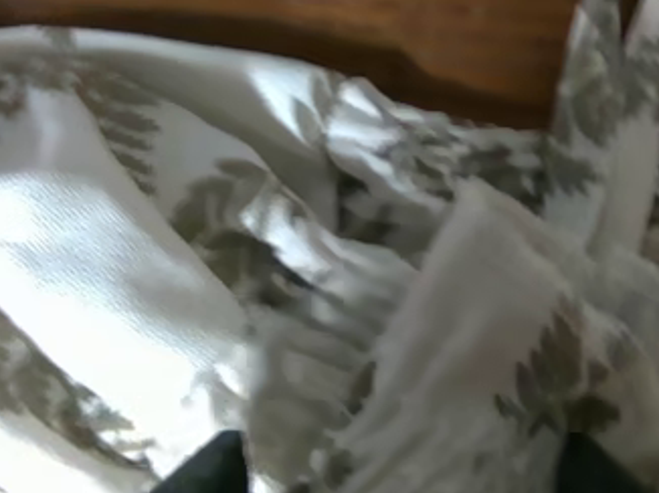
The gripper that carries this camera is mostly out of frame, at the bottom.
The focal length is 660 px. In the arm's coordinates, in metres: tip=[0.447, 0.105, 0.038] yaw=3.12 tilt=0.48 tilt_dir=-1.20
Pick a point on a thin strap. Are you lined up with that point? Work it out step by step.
Thin strap: at (651, 5)
Going straight down, the gripper lands at: (402, 481)
Error right in the picture ≈ 0.041 m
Error up in the picture ≈ 0.083 m
Picture right, in the arm's axes = (cos(yaw), sin(yaw)) = (cos(3.12), sin(3.12)) = (-1.000, 0.022)
Picture up, in the arm's axes = (-sin(yaw), cos(yaw)) = (-0.022, -1.000)
Move = error right × picture right + error up × picture up = 0.041 × (-1.000, 0.022) + 0.083 × (-0.022, -1.000) = (-0.043, -0.082) m
Goal = tip + move = (0.447, 0.105) + (-0.043, -0.082) = (0.404, 0.023) m
Length of the move = √((-0.043)² + (-0.082)²) = 0.093 m
Lined up (within 0.02 m)? 0.093 ≥ 0.02, so no
